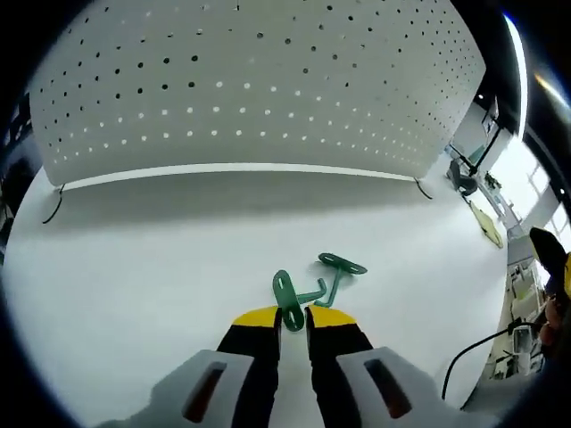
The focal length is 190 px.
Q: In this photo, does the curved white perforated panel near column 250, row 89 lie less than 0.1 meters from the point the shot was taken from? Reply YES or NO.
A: NO.
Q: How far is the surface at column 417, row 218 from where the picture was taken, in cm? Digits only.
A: 27
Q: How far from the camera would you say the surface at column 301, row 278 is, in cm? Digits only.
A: 15
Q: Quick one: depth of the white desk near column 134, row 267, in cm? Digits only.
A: 11
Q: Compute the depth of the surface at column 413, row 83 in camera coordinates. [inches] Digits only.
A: 7
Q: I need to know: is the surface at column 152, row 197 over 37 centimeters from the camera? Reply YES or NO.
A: NO.
